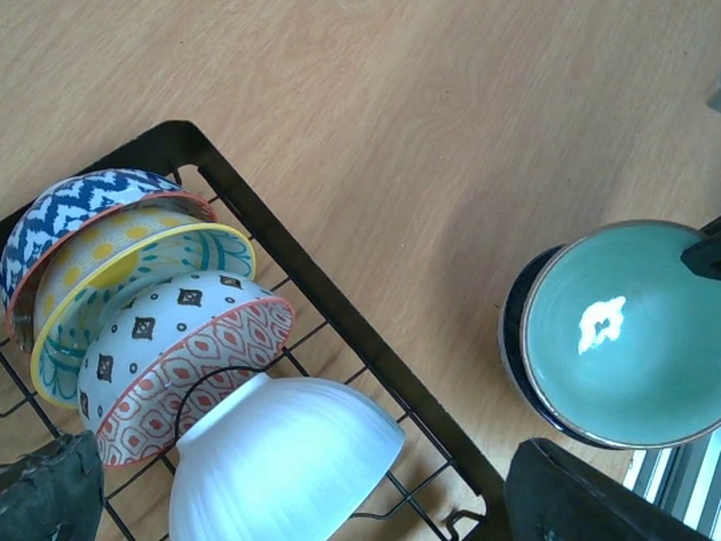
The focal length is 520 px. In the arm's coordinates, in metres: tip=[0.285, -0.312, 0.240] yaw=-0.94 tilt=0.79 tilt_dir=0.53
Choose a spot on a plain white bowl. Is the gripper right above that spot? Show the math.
Plain white bowl: at (291, 452)
Spot straight below the gripper: (276, 462)
Error right in the picture ≈ 0.007 m
Error up in the picture ≈ 0.004 m
Picture right, in the arm's axes = (cos(yaw), sin(yaw)) = (cos(-0.94), sin(-0.94)) = (0.590, -0.808)
Picture up, in the arm's axes = (-sin(yaw), cos(yaw)) = (0.808, 0.590)
Move = error right × picture right + error up × picture up = 0.007 × (0.590, -0.808) + 0.004 × (0.808, 0.590) = (0.007, -0.003) m
Goal = tip + move = (0.285, -0.312) + (0.007, -0.003) = (0.292, -0.315) m
Length of the move = √(0.007² + (-0.003)²) = 0.008 m
Lined up (within 0.02 m)? 0.008 < 0.02, so yes
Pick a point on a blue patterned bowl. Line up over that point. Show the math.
Blue patterned bowl: at (78, 201)
Spot straight below the gripper: (276, 462)
Error right in the picture ≈ -0.088 m
Error up in the picture ≈ 0.105 m
Picture right, in the arm's axes = (cos(yaw), sin(yaw)) = (cos(-0.94), sin(-0.94)) = (0.590, -0.808)
Picture up, in the arm's axes = (-sin(yaw), cos(yaw)) = (0.808, 0.590)
Move = error right × picture right + error up × picture up = -0.088 × (0.590, -0.808) + 0.105 × (0.808, 0.590) = (0.033, 0.133) m
Goal = tip + move = (0.285, -0.312) + (0.033, 0.133) = (0.318, -0.179) m
Length of the move = √(0.033² + 0.133²) = 0.137 m
Lined up already (within 0.02 m)? 0.137 ≥ 0.02, so no
